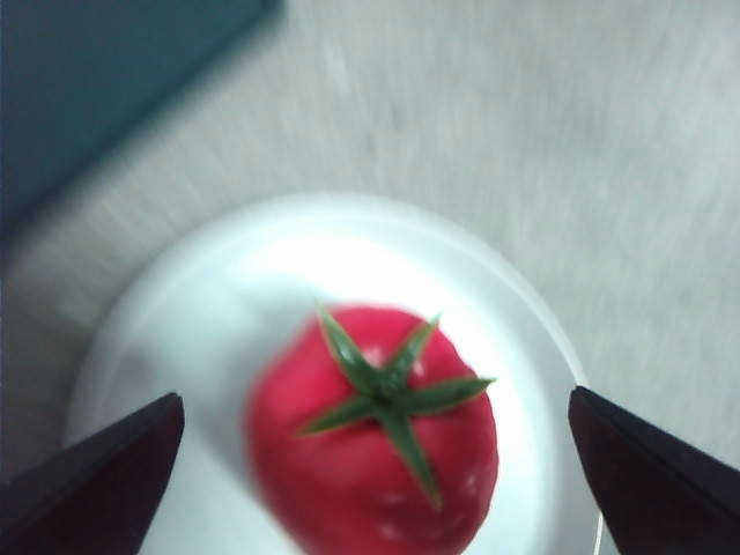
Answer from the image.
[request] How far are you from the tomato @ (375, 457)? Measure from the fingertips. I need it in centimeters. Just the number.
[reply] 3.1
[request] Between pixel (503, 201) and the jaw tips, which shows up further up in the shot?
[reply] Pixel (503, 201).
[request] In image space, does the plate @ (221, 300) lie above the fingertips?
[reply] Yes.
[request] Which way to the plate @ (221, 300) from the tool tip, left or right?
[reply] left
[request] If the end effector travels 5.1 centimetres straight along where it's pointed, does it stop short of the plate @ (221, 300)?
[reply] Yes.
